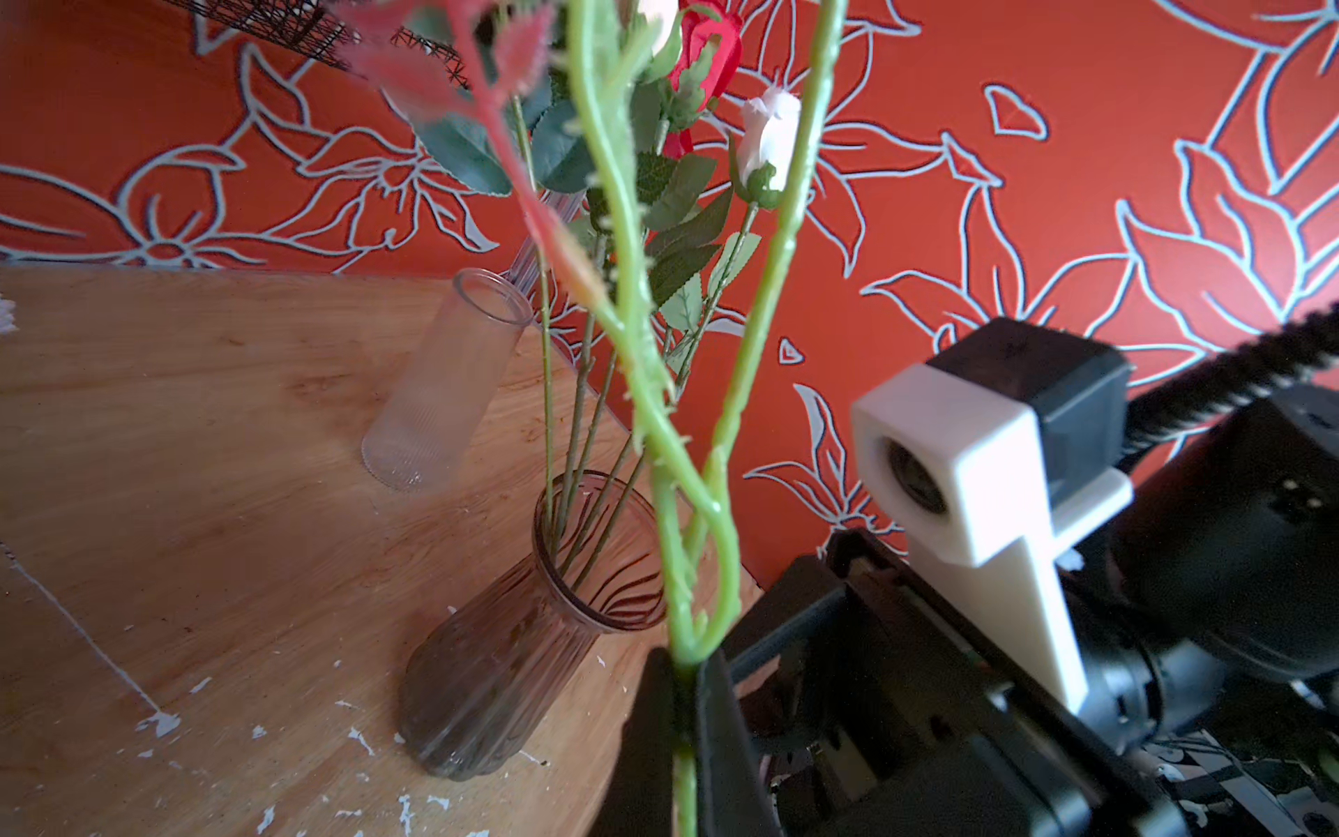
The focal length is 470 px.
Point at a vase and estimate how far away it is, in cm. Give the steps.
Pixel: (415, 443)
Endpoints: (391, 487), (506, 282)
Size in the image = √((506 − 391)² + (487 − 282)²) = 235 px
True size ≈ 21.3 cm
Distance from the camera = focal length × true size ÷ size in the image = 470 × 21.3 ÷ 235 = 42.6 cm
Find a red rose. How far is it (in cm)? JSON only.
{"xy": [704, 27], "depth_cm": 22.8}
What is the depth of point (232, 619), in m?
0.310
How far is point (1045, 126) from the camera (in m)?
0.532
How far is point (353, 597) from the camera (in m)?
0.363
